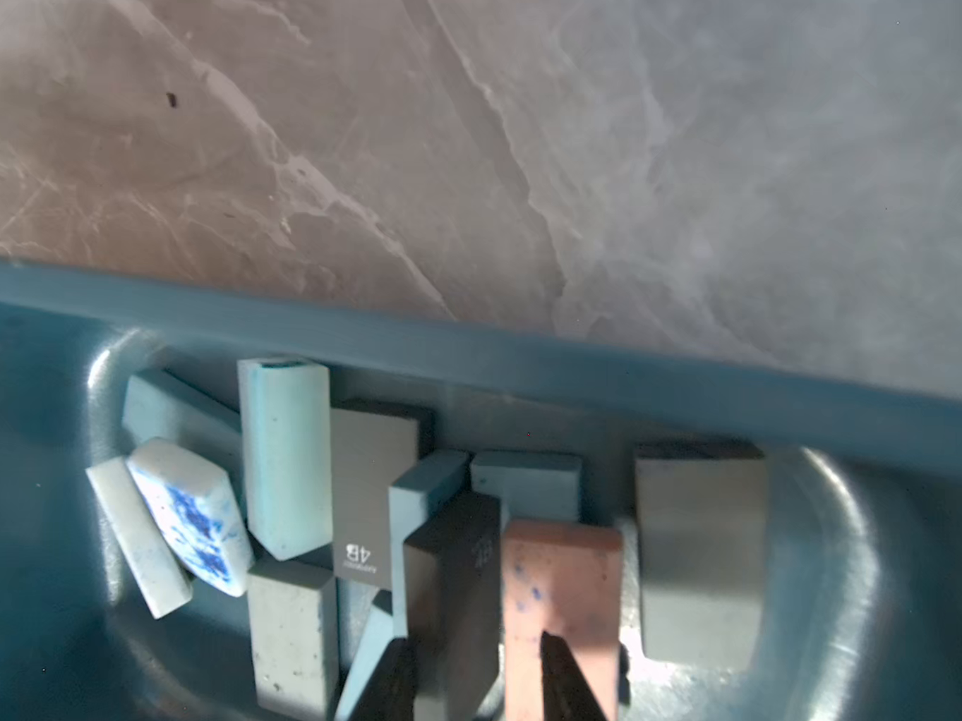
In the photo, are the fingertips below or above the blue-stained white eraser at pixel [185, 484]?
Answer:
In the photo, the fingertips are below the blue-stained white eraser at pixel [185, 484].
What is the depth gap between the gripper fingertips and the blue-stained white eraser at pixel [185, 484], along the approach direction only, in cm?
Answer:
2.9 cm or so.
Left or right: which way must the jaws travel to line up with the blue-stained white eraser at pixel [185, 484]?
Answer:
That's left.
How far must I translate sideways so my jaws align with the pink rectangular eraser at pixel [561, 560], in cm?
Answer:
Looks like 1.6 cm to the right.
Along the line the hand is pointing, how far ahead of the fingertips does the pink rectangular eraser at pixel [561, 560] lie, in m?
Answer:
About 0.009 m.
